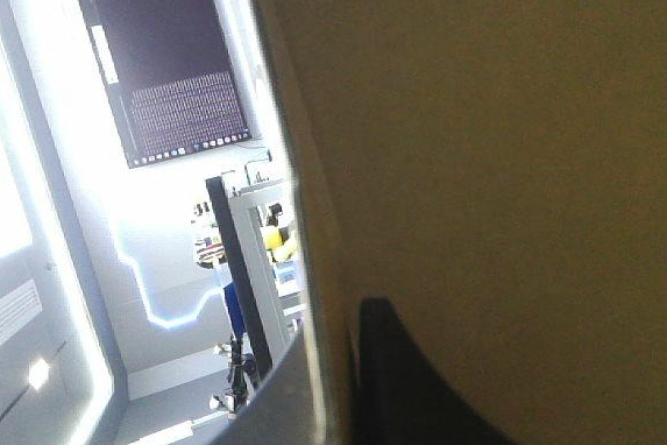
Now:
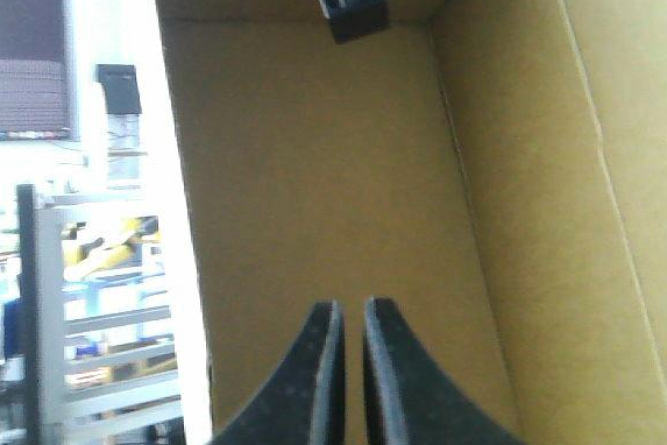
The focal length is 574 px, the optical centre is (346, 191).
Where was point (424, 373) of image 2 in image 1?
on the gripper
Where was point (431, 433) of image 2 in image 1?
on the gripper
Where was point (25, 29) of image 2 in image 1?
[194, 49]
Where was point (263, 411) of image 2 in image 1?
on the gripper
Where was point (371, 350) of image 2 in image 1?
on the gripper
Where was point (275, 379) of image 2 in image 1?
on the gripper
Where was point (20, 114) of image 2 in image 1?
[207, 126]
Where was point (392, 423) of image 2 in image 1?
on the gripper
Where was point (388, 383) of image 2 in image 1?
on the gripper
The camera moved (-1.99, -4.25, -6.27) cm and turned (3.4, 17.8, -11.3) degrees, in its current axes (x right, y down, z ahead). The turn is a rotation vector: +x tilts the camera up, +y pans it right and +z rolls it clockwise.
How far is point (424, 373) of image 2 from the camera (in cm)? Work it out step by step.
Match in image 1: it moves with the camera, so can't triangulate
Depth ≈ 8.7 cm
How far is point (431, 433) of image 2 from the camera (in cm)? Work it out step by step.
Match in image 1: it moves with the camera, so can't triangulate
Depth ≈ 7.1 cm
